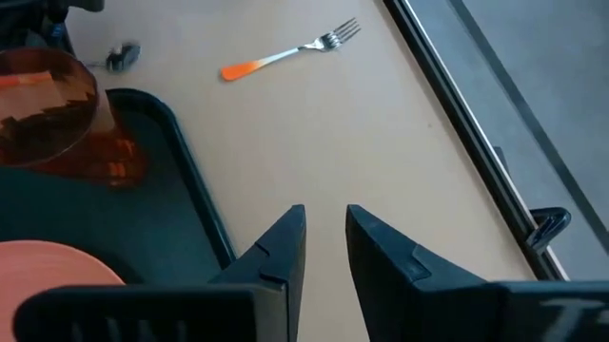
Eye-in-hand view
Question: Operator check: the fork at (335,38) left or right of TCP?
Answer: Should be right.

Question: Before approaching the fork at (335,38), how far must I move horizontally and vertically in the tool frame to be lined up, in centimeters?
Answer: It's 3.6 cm to the right and 8.1 cm up in the gripper's frame.

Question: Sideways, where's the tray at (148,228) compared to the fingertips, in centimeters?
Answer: It comes to 18.6 cm to the left.

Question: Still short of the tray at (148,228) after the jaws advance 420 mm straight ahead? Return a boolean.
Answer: False

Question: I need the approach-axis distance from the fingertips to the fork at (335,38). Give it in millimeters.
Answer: About 402 mm along the axis.

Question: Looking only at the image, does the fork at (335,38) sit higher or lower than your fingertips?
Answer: In the image, the fork at (335,38) appears higher than the fingertips.

